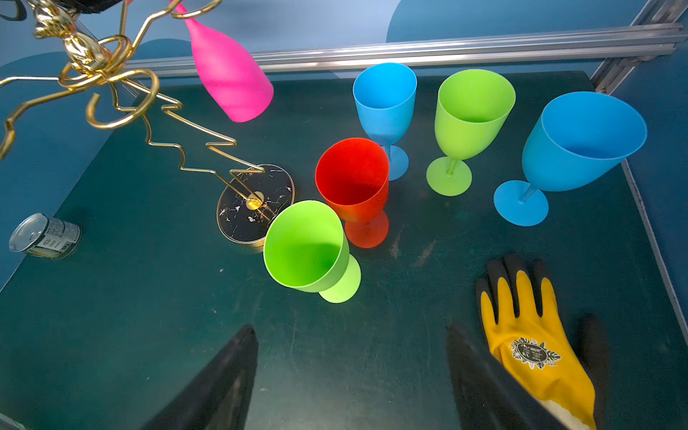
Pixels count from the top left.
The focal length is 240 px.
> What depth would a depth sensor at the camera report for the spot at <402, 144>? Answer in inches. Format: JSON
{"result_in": 18.6}
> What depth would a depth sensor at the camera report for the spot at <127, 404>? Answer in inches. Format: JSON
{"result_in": 14.2}
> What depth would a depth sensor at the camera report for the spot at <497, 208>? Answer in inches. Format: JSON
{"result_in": 15.0}
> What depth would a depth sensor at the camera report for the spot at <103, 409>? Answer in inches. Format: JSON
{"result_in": 14.3}
